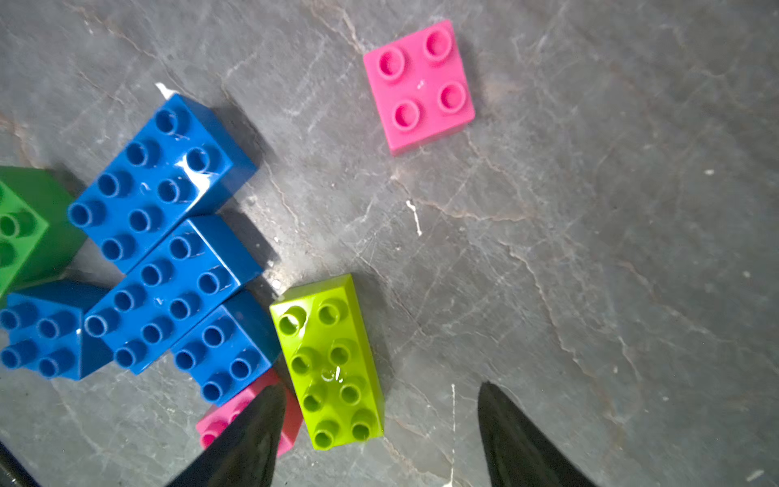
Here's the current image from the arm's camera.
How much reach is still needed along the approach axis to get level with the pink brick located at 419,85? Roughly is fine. 5 cm
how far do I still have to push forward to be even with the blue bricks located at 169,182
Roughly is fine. 3 cm
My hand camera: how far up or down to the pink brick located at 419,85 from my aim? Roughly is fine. up by 9 cm
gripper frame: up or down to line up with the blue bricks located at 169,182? up
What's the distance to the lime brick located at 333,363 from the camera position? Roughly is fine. 11 cm
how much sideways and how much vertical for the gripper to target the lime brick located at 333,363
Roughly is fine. left by 2 cm, up by 0 cm
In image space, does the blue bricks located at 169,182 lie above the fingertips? yes
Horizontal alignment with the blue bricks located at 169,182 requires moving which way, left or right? left
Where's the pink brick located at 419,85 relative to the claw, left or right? right
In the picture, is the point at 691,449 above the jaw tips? no
